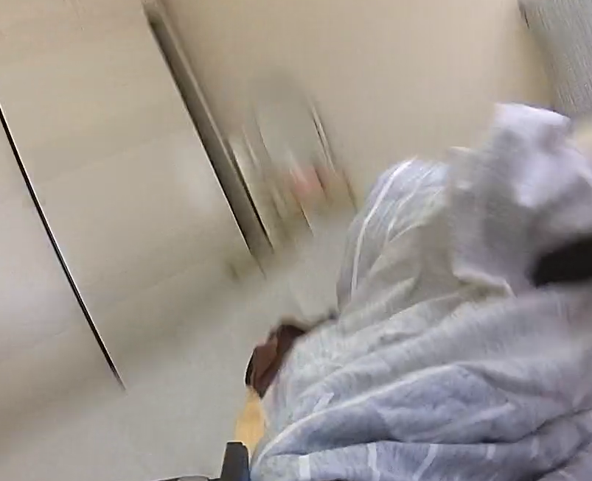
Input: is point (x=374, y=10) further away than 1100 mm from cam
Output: Yes
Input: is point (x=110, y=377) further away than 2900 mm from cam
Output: No
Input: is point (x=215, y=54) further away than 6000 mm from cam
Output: No
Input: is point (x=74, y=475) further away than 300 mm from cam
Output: Yes
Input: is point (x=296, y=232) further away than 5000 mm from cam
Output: No
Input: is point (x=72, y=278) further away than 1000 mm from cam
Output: Yes
